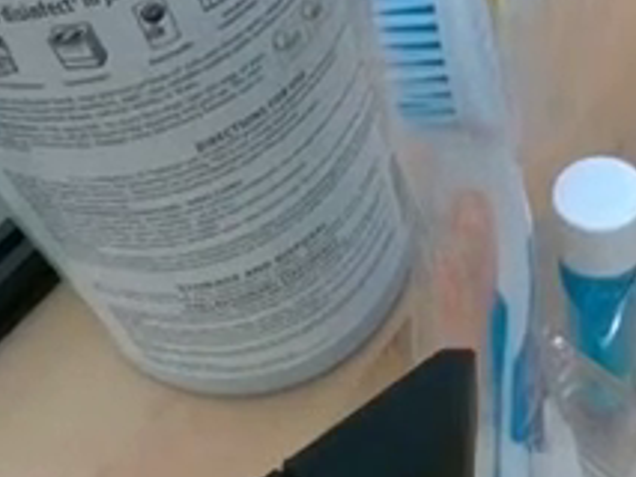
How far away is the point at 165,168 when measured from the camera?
21.9 centimetres

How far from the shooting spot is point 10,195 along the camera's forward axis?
0.24 metres

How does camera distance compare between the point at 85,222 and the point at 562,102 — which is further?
the point at 562,102

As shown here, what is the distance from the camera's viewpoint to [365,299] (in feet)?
0.96

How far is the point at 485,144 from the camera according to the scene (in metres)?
0.16

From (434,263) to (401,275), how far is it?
0.411ft

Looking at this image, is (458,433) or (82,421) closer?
(458,433)

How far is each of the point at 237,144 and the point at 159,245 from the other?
36 mm

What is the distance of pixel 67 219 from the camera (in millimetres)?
238

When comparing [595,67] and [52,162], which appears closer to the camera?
[52,162]

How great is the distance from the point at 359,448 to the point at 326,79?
6.31 inches

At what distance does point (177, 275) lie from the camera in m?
0.25

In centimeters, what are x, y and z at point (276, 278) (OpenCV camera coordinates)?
(-1.0, 1.0, 26.2)

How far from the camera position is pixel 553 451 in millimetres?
220

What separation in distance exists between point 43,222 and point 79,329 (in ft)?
0.34

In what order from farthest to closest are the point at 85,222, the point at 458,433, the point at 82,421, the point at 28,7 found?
the point at 82,421
the point at 85,222
the point at 28,7
the point at 458,433

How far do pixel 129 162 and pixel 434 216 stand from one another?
0.237 feet

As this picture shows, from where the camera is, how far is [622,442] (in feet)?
0.90

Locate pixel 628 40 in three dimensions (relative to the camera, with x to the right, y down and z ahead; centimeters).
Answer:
(12.1, -7.8, 36.2)

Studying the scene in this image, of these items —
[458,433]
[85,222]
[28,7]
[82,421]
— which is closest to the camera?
[458,433]

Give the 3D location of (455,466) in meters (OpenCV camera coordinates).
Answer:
(0.013, 0.021, 0.089)

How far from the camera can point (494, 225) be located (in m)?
0.17

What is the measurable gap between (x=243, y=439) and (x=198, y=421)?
0.02 meters
